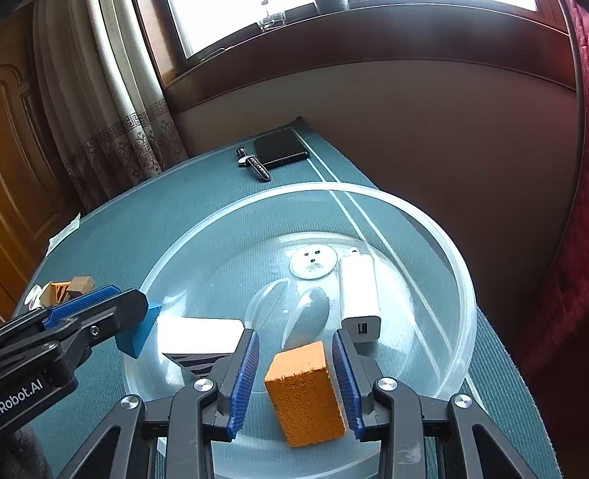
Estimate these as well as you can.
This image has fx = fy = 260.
How far does the camera sit from the orange block seen at <304, 393>? No need to be exact.
99 mm
More than 70 mm between the camera and the spot at <322, 317>? Yes or no?
yes
From where this photo was taken, how far away is the spot at <329, 274>? No need to be exact.
183 mm
Checking: how far is the white disc seen at <312, 264> from the white charger seen at <358, 292>? No need to be exact.
68 mm
